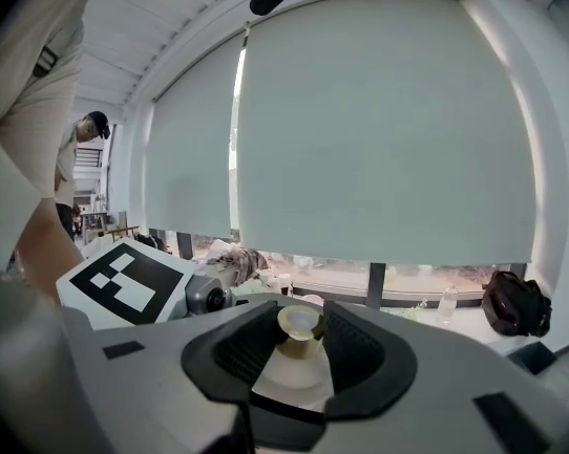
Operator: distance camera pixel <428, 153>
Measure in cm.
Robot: The depth is 50.4 centimetres.
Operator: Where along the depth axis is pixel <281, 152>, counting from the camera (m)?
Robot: It's roughly 0.843 metres from the lens.
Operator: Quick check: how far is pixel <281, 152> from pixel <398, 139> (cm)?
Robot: My estimate is 60.2 centimetres.
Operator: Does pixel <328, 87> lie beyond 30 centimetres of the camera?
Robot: Yes.
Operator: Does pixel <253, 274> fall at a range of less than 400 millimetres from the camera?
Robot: No.
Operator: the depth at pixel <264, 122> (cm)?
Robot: It's 87.5 centimetres away.
